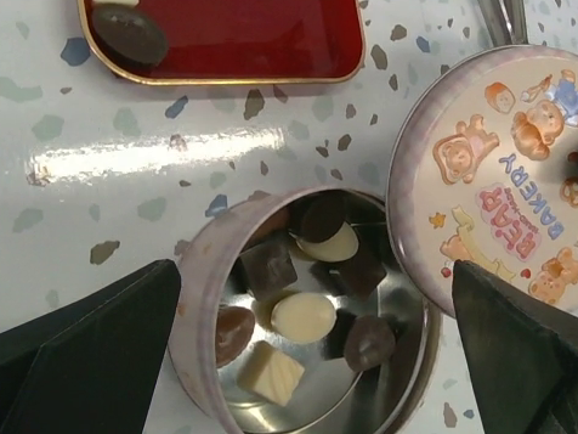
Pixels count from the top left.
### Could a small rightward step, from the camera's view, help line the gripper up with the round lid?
yes

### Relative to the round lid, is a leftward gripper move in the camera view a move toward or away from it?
away from

